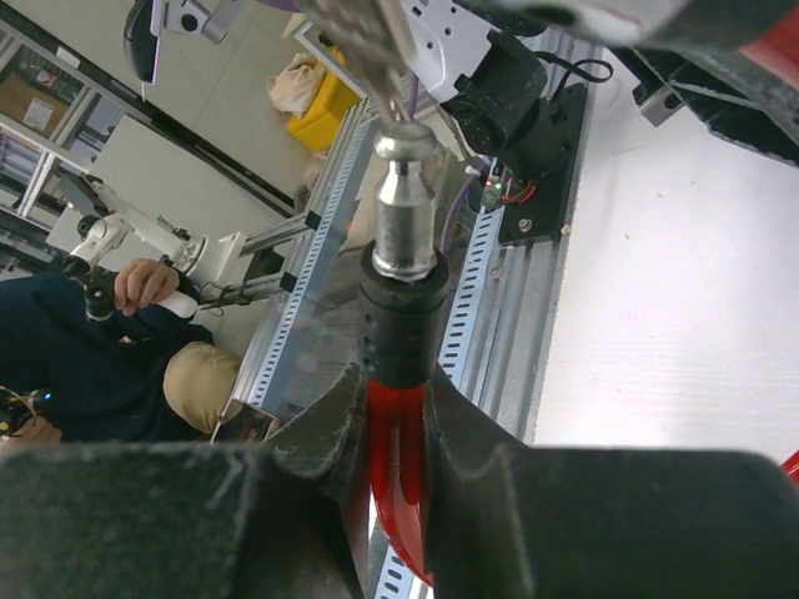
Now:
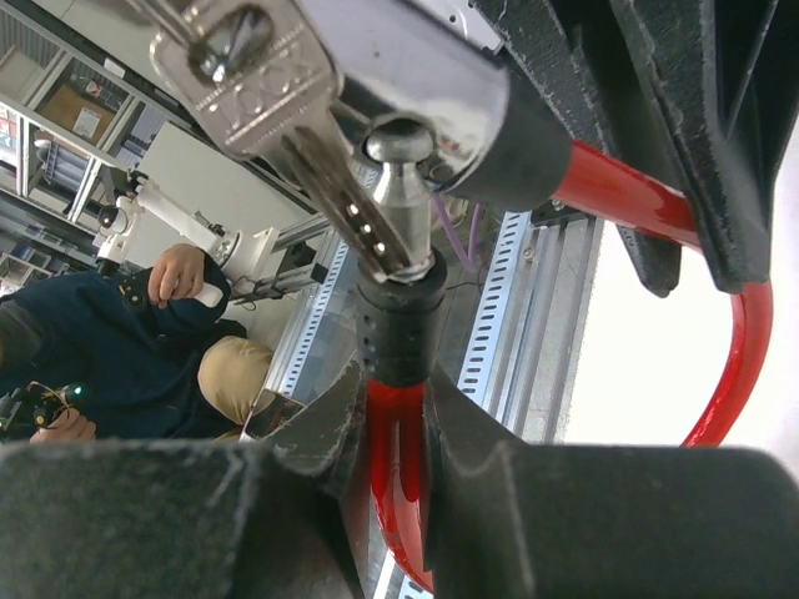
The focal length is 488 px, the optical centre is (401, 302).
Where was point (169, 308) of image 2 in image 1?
[135, 317]
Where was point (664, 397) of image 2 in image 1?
[622, 419]
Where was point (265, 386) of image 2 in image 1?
[233, 396]
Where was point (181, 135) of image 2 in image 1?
[142, 129]
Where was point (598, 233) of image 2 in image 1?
[562, 256]
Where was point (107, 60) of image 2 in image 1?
[60, 49]
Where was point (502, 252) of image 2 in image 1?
[470, 270]
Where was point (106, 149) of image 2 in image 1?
[60, 142]
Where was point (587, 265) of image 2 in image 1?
[551, 287]
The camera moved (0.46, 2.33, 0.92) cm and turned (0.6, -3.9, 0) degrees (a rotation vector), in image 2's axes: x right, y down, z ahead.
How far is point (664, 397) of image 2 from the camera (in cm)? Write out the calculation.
Same point in image 1: (622, 419)
Lens distortion: small
Corrected for the turn = (622, 419) rotated by (-0.6, 3.9, 0) degrees = (664, 429)
Shift in y = 429 - 397 = 32 px
Pixels from centre = 429 - 302 = 127 px
Depth = (focal length * move down - pixels from centre * move ahead) / shift = (488 * 2.33 - 127 * 0.92) / 32 = (1137.04 - 116.84) / 32 = 1020.2 / 32 = 31.9 cm
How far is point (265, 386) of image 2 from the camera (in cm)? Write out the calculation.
Same point in image 1: (233, 396)
Lens distortion: small
Corrected for the turn = (233, 396) rotated by (-0.6, 3.9, 0) degrees = (269, 399)
Shift in y = 399 - 386 = 13 px
Pixels from centre = 399 - 302 = 97 px
Depth = (focal length * move down - pixels from centre * move ahead) / shift = (488 * 2.33 - 97 * 0.92) / 13 = (1137.04 - 89.24) / 13 = 1047.8 / 13 = 80.6 cm
